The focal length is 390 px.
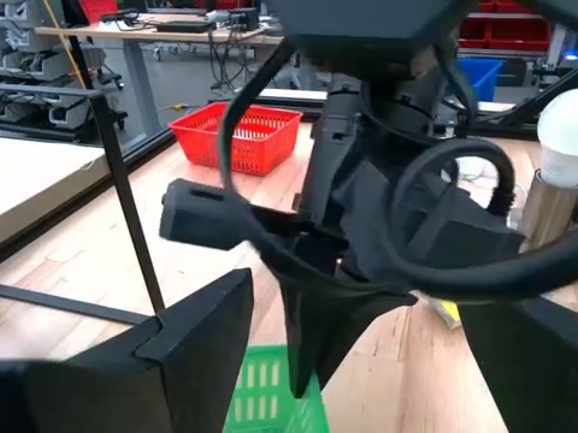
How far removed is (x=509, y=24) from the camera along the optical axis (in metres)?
3.616

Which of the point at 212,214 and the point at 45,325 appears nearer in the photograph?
the point at 212,214

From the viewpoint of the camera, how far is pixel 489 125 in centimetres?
58.6

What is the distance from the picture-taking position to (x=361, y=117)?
169 mm

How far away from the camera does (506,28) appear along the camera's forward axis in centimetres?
364.2

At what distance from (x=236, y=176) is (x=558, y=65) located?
13.205 ft

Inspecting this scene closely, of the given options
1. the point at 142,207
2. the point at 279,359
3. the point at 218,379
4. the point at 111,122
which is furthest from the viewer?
the point at 142,207

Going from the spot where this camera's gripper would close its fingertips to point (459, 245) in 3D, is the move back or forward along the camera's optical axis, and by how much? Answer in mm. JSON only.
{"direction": "forward", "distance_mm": 19}

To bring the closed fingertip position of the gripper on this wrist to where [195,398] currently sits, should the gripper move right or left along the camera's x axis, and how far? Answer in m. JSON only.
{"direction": "left", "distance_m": 0.036}

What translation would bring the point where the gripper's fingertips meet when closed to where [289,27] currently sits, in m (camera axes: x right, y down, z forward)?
(-0.019, -0.075, 0.006)

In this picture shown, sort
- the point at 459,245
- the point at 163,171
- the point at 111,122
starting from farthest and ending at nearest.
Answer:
the point at 163,171 > the point at 111,122 > the point at 459,245

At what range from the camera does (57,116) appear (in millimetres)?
2829

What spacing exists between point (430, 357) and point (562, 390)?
0.742 ft

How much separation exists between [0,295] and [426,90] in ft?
1.280

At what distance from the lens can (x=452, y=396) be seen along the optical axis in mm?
244

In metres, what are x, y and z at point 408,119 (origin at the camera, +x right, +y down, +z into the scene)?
(0.054, -0.043, 0.170)

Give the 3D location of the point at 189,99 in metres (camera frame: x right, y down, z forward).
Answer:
(-0.822, -0.981, 3.340)

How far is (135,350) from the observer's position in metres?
0.064

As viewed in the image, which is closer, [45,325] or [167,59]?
[45,325]

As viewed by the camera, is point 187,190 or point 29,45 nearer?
point 187,190

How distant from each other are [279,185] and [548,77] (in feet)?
12.995

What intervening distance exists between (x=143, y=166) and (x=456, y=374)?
0.483m

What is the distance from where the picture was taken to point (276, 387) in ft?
0.695

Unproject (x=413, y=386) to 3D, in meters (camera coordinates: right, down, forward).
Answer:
(0.083, 0.114, 0.252)

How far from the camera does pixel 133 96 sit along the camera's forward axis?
333.6 centimetres

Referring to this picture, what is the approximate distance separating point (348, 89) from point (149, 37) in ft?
7.164

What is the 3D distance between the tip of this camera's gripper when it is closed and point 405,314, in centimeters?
21.9
